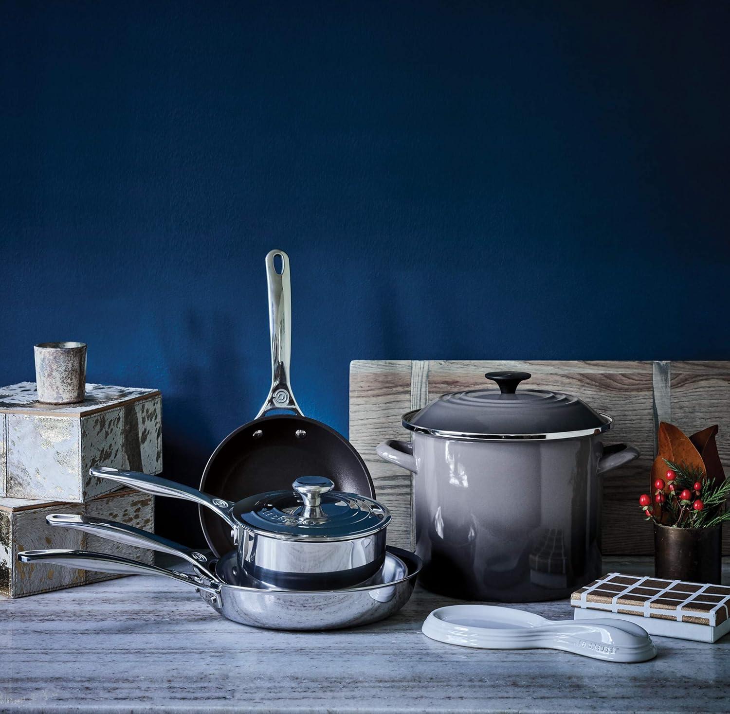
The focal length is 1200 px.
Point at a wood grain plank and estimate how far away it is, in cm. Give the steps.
Position in the image: (382, 425)
Opposite edges: (373, 362), (401, 546)
Span in the image = √((401 - 373)² + (546 - 362)²) = 186 px
Real span ≈ 24.6 cm
Distance = focal length × real span / span in the image = 1200 × 24.6 / 186 = 158.7 cm
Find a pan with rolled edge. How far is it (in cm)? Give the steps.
Position in the image: (263, 601)
Opposite edges: (17, 557), (400, 607)
Span in the image = √((400 - 17)² + (607 - 557)²) = 386 px
Real span ≈ 41.7 cm
Distance = focal length × real span / span in the image = 1200 × 41.7 / 386 = 129.6 cm
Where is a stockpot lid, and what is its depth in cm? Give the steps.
Position in the image: (506, 413)
Opposite edges: (404, 414), (611, 419)
Span in the image = √((611 - 404)² + (419 - 414)²) = 207 px
Real span ≈ 23.7 cm
Distance = focal length × real span / span in the image = 1200 × 23.7 / 207 = 137.4 cm
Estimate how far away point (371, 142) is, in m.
1.617
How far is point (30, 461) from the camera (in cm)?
141.8
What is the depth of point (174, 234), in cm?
163.2
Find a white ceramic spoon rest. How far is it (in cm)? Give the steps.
Position in the image: (537, 633)
Opposite edges: (426, 620), (655, 648)
Span in the image = √((655 - 426)² + (648 - 620)²) = 231 px
Real span ≈ 24.1 cm
Distance = focal length × real span / span in the image = 1200 × 24.1 / 231 = 125.2 cm
